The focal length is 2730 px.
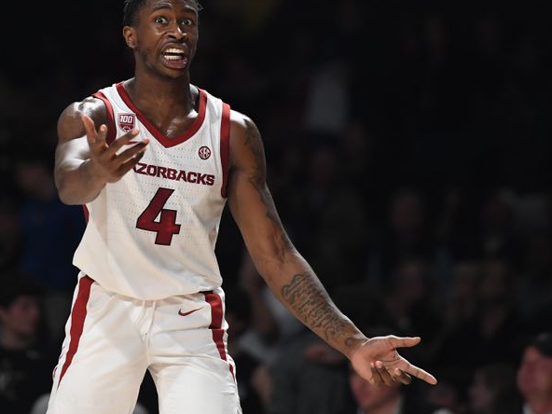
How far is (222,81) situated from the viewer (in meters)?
27.2

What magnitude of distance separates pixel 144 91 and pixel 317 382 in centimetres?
589

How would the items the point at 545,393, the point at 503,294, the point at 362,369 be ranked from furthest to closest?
the point at 503,294 → the point at 545,393 → the point at 362,369

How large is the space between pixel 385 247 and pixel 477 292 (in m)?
2.96

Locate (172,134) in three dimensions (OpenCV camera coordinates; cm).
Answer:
(-40, -28, 1047)

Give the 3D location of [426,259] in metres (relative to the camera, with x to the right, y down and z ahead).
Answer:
(1.19, 0.42, 21.57)

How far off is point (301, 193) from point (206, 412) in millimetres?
13137

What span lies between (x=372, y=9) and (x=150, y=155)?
64.5ft

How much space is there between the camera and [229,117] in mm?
10728

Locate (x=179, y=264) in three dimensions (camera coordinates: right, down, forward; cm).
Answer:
(-37, 22, 1033)

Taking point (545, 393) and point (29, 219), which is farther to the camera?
point (29, 219)

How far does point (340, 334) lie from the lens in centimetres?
1029

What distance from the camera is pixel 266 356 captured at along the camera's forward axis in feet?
60.7

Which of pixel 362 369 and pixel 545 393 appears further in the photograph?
pixel 545 393

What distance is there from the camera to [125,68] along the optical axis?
91.2 feet

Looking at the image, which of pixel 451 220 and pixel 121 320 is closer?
pixel 121 320

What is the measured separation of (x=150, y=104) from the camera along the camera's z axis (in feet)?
34.6

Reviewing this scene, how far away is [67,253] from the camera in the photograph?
2062cm

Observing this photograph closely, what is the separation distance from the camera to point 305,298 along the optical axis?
10538 millimetres

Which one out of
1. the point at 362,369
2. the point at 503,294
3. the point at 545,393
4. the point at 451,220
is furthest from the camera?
the point at 451,220

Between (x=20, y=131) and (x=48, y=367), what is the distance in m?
8.64

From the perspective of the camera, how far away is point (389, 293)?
2011 cm

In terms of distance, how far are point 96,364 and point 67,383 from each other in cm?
14
